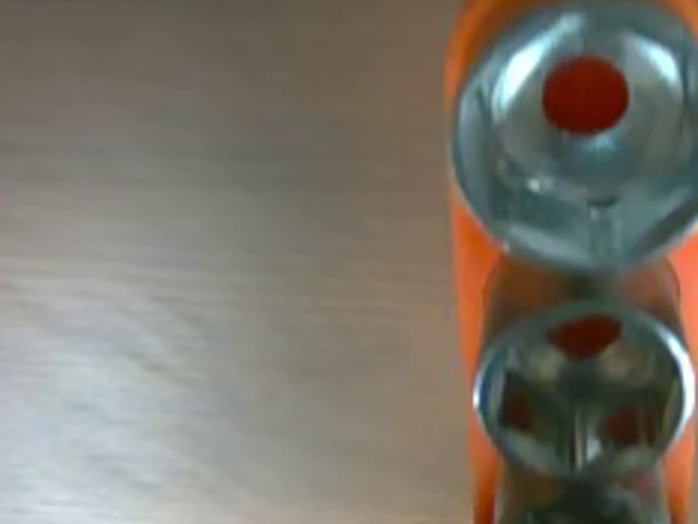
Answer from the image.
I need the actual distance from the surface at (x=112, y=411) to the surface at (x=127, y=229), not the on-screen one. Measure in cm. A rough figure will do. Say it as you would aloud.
three centimetres

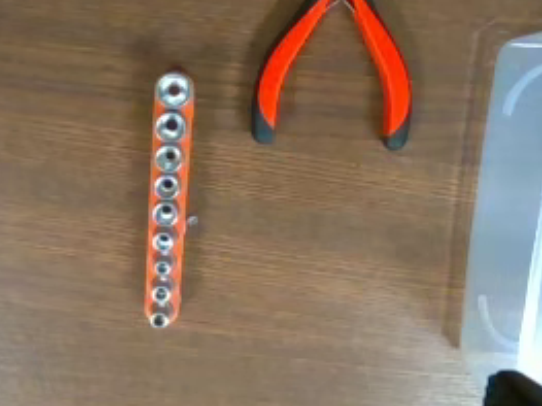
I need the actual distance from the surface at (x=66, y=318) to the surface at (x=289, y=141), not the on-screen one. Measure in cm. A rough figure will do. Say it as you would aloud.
fourteen centimetres

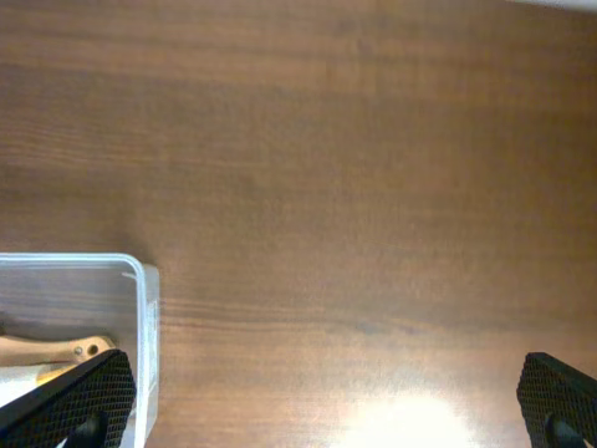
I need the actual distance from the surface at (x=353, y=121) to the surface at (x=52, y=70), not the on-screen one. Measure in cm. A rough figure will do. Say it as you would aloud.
thirty-three centimetres

